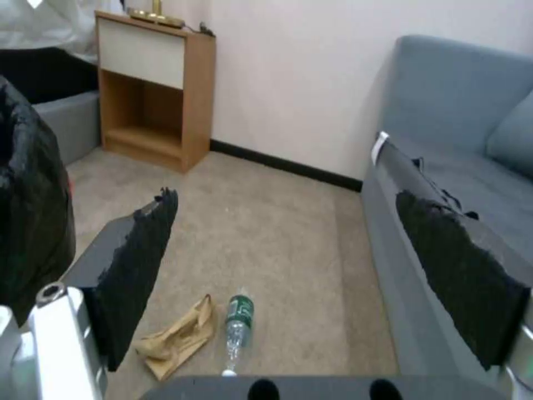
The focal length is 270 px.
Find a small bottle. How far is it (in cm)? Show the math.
Pixel: (239, 318)
Opposite edges: (226, 331), (251, 334)
Size in the image = √((251 - 226)² + (334 - 331)²) = 25 px
Physical size ≈ 5.2 cm
Distance = focal length × physical size / size in the image = 270 × 5.2 / 25 = 56.2 cm
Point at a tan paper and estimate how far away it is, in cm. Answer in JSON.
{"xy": [165, 349], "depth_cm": 50.7}
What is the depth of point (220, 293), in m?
0.70
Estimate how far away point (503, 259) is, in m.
0.08
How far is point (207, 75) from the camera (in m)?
1.28
